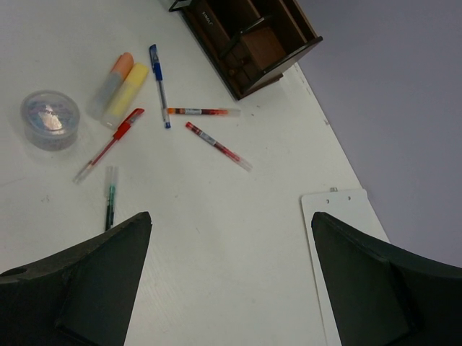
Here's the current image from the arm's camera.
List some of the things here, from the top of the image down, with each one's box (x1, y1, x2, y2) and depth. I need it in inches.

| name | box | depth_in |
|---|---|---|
| brown wooden organizer | [170, 0, 323, 99] | 19.0 |
| blue pen | [149, 45, 171, 129] | 18.4 |
| orange highlighter | [87, 53, 134, 120] | 15.9 |
| yellow highlighter | [101, 63, 149, 129] | 16.2 |
| clear plastic container | [21, 90, 80, 151] | 13.1 |
| red pen | [73, 108, 144, 184] | 16.4 |
| red pen | [167, 108, 241, 116] | 20.3 |
| red pen | [186, 122, 252, 172] | 20.1 |
| green pen | [105, 167, 118, 231] | 15.6 |
| white board | [301, 190, 388, 346] | 25.5 |

